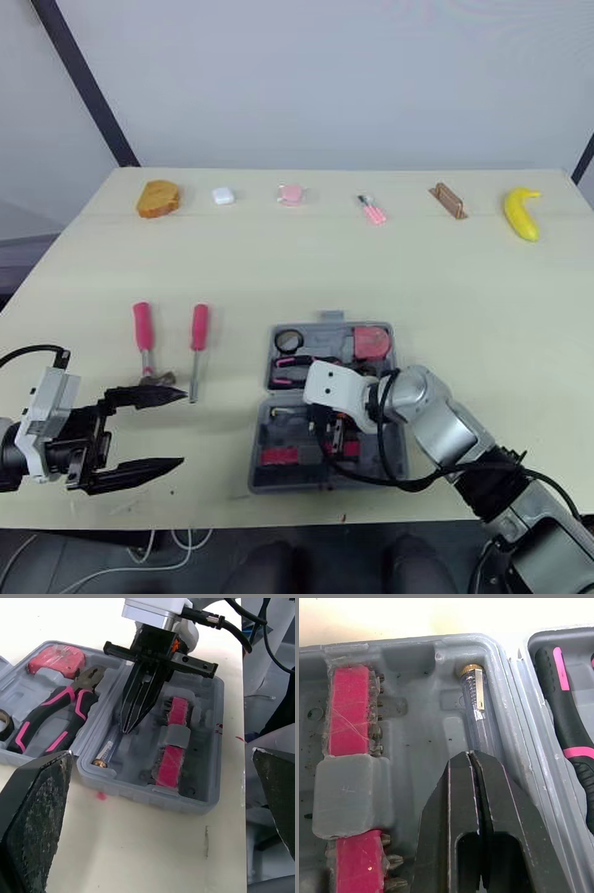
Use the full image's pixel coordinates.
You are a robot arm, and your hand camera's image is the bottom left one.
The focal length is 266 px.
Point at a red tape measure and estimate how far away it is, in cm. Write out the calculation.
Location: (55, 660)
Edges: (34, 657), (84, 664)
Size in pixels = sqrt((84 - 34)^2 + (664 - 657)^2) = 50 px
True size ≈ 6.0 cm
Distance from the camera = focal length * true size / size in pixels = 266 * 6.0 / 50 = 31.9 cm
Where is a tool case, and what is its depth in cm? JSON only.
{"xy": [145, 797], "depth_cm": 20.2}
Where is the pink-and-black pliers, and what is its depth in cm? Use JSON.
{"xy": [63, 702], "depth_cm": 26.7}
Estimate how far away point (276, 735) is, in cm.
44.7
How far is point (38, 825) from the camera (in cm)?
6.9
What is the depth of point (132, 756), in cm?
24.0
